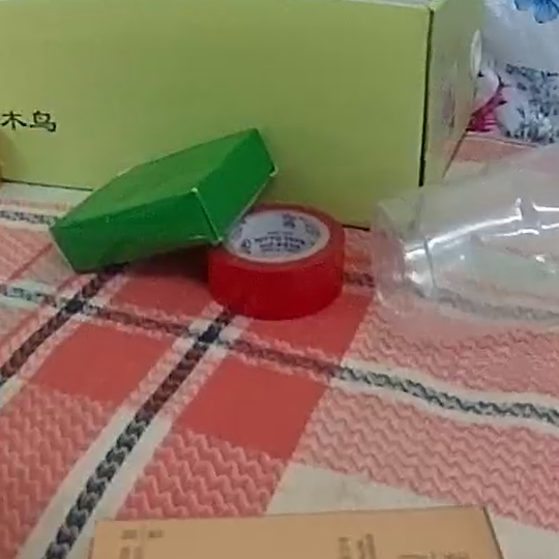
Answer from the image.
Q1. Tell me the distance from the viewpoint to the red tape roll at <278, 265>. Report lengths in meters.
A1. Approximately 0.238 meters.

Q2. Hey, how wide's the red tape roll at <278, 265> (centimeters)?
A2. Approximately 4.3 centimeters.

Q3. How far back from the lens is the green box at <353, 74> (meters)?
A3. Approximately 0.249 meters.

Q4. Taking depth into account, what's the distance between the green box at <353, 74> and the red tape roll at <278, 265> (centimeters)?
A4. Approximately 7.5 centimeters.

